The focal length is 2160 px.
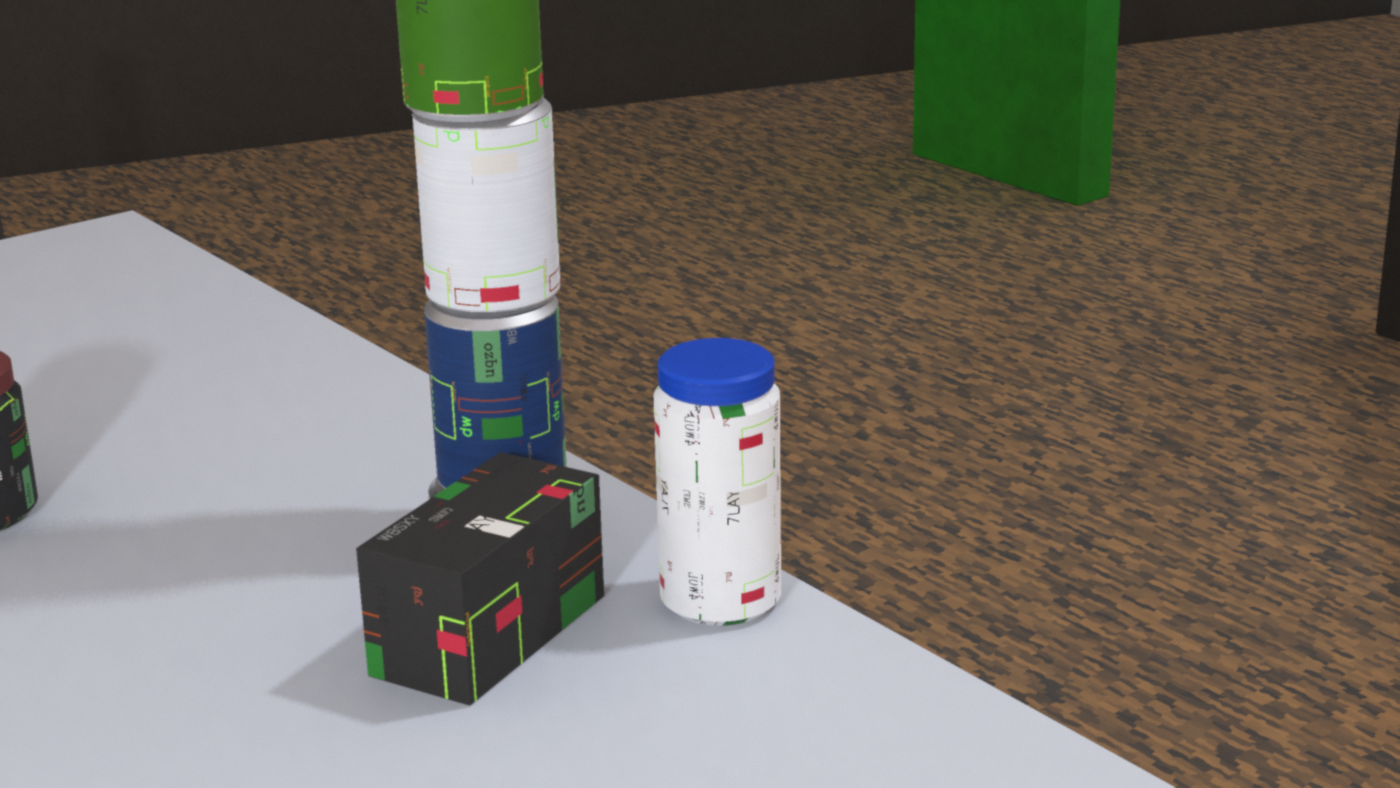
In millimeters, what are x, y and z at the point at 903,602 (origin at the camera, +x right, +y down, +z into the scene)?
(256, 262, 2710)

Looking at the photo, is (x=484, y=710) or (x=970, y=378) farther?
(x=970, y=378)

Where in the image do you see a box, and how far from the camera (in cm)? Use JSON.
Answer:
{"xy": [481, 576], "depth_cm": 106.0}

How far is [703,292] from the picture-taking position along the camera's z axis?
375.3 centimetres

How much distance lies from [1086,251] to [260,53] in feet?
5.956

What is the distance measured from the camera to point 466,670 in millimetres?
1064

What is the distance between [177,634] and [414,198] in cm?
318.9

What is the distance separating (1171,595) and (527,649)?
1.745m

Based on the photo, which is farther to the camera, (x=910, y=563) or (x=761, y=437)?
(x=910, y=563)

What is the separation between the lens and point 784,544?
2.863m

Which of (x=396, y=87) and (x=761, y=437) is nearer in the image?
(x=761, y=437)

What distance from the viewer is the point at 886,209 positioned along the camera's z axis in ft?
13.630

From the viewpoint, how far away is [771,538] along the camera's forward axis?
1.132 m

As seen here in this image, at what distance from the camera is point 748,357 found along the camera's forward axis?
43.75 inches

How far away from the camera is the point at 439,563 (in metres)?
1.053

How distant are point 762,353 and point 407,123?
12.204 ft

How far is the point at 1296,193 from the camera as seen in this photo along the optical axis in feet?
13.756

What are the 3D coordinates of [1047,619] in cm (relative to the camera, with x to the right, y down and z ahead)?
(42.9, 27.8, 266.2)

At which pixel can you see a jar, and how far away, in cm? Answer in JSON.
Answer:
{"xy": [718, 480], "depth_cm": 110.3}
